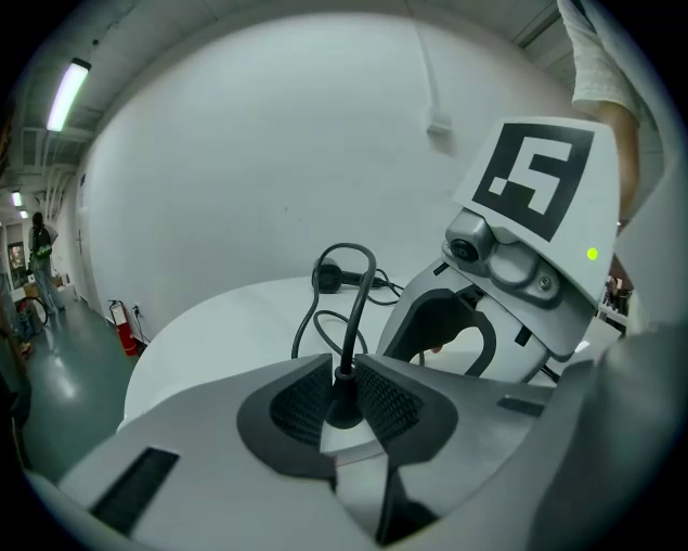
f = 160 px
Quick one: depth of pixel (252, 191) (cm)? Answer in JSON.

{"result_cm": 50}

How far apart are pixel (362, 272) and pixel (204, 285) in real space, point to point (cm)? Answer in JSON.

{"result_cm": 68}

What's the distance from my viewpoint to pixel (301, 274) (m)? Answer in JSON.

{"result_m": 0.57}

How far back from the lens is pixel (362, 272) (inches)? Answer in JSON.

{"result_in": 22}

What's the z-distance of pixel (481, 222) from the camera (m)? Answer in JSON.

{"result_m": 0.07}

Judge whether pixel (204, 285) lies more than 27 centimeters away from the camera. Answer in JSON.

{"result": true}

